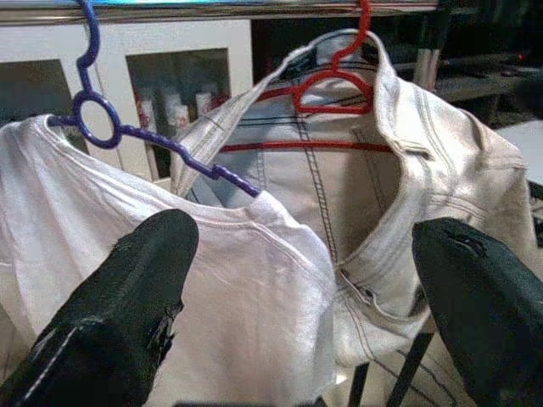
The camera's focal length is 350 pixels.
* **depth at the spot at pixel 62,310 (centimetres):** 6
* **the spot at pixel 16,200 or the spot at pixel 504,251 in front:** spot at pixel 504,251
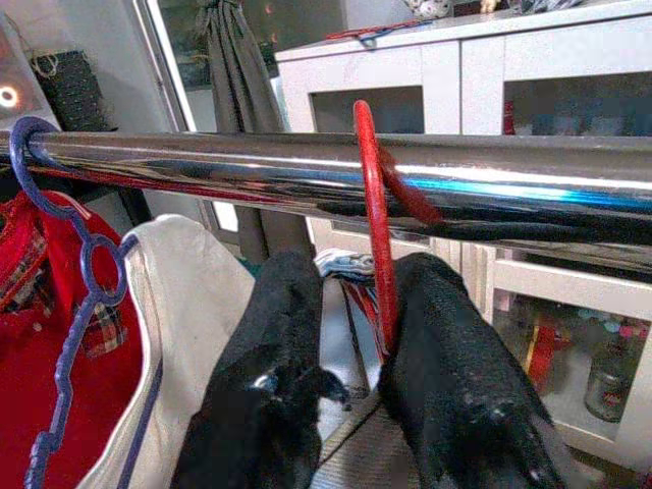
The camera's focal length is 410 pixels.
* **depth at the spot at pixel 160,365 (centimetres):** 27
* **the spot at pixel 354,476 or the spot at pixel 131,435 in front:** spot at pixel 354,476
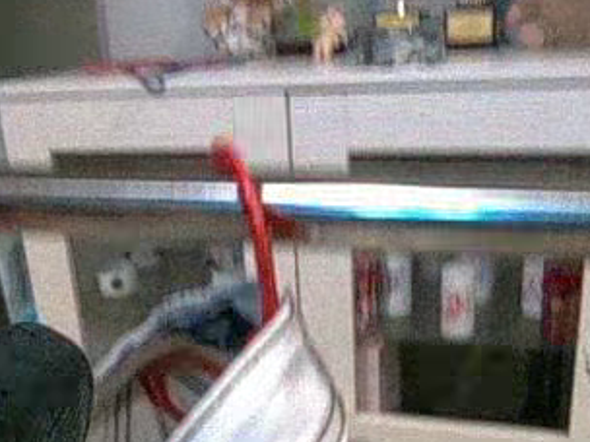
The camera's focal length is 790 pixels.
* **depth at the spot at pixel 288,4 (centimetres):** 107
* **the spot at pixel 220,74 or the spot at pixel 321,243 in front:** spot at pixel 321,243
